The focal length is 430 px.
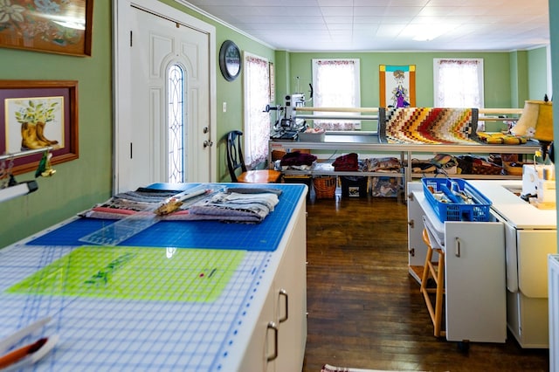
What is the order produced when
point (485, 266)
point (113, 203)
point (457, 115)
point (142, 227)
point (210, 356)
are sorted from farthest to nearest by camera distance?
point (457, 115) > point (485, 266) > point (113, 203) > point (142, 227) > point (210, 356)

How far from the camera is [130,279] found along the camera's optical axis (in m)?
1.04

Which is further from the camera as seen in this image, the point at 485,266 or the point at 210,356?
the point at 485,266

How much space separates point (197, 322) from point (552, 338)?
57.8 inches

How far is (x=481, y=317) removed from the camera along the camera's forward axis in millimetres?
2205

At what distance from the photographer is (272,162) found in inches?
246

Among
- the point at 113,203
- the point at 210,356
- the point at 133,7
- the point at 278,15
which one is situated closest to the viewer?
the point at 210,356

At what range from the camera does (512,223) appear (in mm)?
2086

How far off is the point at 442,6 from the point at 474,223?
233cm

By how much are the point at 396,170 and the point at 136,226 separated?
14.7 feet

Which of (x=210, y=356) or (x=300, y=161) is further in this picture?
(x=300, y=161)

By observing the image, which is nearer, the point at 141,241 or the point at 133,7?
the point at 141,241

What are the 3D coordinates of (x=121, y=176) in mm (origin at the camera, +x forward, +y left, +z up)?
(2279, 842, 49)

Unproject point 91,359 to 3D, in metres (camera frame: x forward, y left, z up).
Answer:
(0.73, 0.32, -0.30)

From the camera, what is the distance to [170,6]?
3.18 m

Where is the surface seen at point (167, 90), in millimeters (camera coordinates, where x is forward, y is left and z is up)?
(3172, 834, 711)

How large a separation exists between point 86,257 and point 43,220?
1.77 ft

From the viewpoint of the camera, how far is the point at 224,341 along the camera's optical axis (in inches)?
30.6

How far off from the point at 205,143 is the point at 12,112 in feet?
8.56

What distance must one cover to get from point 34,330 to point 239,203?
0.90 meters

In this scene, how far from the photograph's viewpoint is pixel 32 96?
1566mm

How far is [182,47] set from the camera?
3404 millimetres

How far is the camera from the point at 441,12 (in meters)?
3.93
